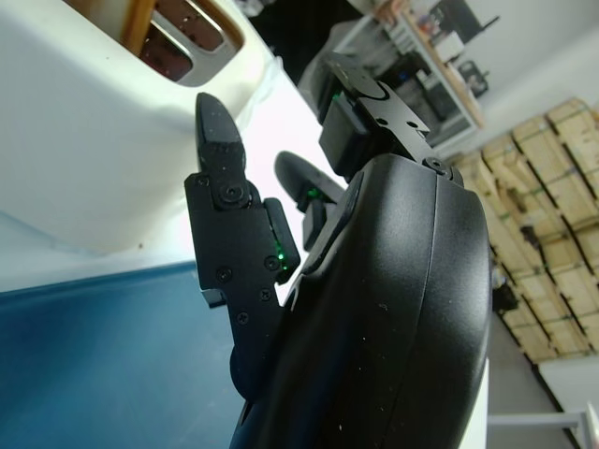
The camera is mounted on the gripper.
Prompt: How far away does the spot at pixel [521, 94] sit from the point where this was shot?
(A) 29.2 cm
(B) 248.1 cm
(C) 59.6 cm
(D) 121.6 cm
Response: (B)

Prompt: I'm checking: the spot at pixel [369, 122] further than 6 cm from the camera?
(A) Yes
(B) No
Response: (A)

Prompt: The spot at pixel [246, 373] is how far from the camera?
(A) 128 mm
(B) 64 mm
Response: (B)

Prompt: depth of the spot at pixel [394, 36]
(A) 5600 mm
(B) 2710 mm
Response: (B)

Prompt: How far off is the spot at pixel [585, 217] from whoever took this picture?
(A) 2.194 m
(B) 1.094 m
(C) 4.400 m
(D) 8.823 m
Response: (A)

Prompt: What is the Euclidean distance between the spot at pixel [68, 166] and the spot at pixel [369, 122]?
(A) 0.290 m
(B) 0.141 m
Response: (B)

